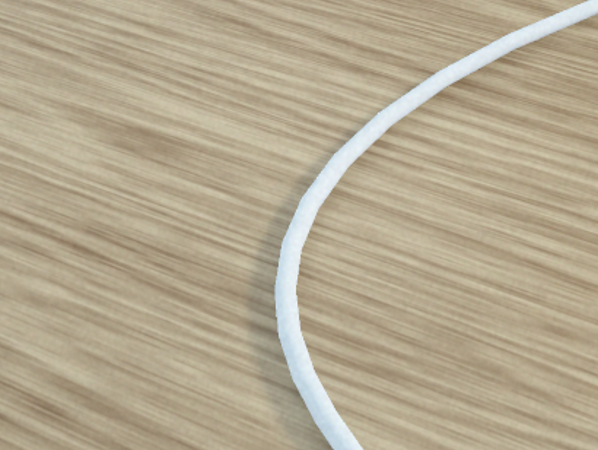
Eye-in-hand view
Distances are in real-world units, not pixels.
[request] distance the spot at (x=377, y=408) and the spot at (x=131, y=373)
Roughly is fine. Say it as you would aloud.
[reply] six centimetres
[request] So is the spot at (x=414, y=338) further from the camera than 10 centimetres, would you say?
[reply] yes
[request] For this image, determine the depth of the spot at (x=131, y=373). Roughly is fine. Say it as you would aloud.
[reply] twenty-two centimetres
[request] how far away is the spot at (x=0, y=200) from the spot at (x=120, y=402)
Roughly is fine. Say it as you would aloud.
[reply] seven centimetres
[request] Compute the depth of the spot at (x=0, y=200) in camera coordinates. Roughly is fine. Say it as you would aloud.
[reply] twenty-six centimetres
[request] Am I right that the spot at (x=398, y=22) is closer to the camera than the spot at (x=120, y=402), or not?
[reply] no
